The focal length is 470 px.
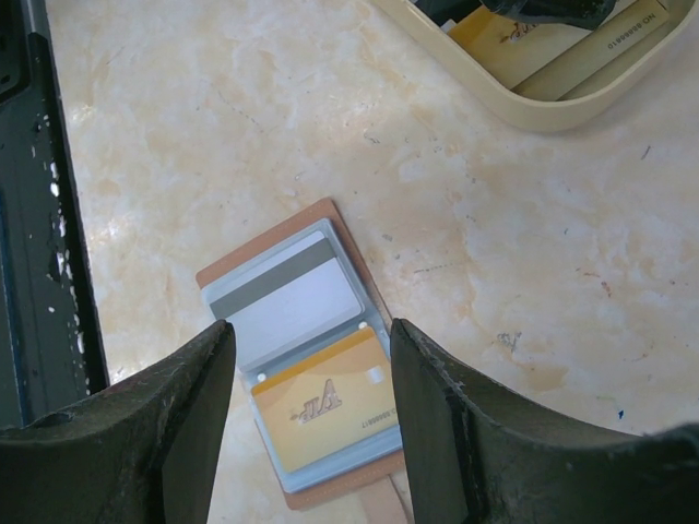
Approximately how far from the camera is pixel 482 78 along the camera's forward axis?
244 millimetres

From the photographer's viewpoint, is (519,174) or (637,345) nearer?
(637,345)

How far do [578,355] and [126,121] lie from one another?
34.0cm

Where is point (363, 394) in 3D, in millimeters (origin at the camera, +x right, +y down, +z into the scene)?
(7, 73, 262)

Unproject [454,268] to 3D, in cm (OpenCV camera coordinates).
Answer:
(5.8, 0.3, 26.8)

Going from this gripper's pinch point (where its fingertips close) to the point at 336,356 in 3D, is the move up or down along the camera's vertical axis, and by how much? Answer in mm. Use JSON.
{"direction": "down", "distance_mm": 32}

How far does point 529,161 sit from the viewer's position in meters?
0.263

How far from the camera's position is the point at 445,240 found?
27.1 cm

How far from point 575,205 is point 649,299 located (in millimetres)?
58

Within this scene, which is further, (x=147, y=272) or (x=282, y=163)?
(x=147, y=272)

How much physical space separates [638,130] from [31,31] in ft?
1.512

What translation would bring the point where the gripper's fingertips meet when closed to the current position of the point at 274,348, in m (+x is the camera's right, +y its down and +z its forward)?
(-0.033, 0.030, 0.130)

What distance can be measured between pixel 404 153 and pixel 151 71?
20.8 cm

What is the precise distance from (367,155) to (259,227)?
0.273ft

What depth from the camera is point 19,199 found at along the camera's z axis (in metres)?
0.368

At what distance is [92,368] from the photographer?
0.332 m

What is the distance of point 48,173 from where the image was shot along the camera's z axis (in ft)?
1.191

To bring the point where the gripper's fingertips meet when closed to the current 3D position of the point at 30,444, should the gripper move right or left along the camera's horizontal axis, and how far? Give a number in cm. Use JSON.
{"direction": "left", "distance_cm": 1.8}

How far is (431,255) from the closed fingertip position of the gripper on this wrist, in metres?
0.139

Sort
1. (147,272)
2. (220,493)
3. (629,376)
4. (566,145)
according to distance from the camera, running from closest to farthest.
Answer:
(629,376), (566,145), (220,493), (147,272)

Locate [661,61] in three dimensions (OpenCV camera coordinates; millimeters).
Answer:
(160, -103, 250)

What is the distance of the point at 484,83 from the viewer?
247mm

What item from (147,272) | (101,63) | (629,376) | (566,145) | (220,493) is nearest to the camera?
(629,376)

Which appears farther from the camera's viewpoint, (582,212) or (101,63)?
(101,63)

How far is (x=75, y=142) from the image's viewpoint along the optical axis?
0.360 meters

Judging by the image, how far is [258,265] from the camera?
11.16 inches
